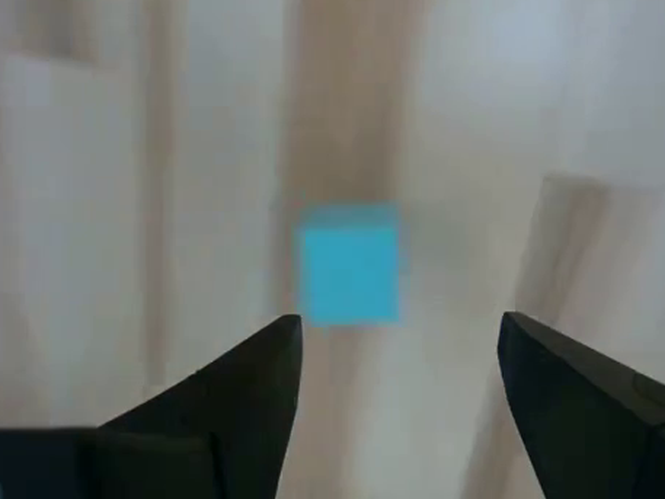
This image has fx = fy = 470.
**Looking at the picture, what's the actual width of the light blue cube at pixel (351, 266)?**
about 2.9 cm

